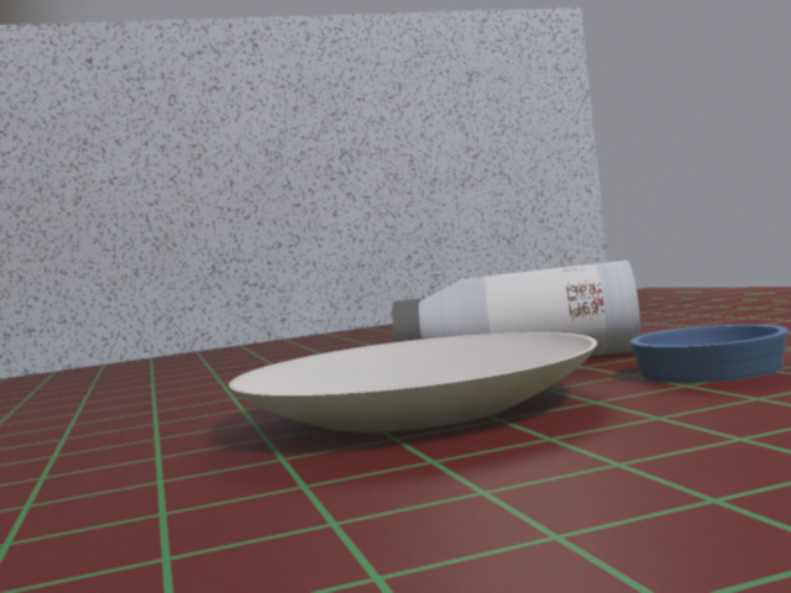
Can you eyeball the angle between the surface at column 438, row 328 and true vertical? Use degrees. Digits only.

3

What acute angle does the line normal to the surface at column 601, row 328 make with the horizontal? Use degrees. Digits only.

18

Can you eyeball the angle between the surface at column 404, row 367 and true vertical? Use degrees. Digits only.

60

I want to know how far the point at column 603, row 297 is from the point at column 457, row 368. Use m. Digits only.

0.076

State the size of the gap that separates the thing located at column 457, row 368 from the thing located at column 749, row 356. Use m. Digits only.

0.018

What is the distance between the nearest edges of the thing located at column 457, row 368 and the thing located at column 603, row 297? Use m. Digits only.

0.005

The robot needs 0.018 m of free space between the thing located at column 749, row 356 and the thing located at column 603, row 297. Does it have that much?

Yes

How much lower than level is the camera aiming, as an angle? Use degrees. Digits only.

3

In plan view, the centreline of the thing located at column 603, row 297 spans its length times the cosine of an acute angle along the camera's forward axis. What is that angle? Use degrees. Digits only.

83

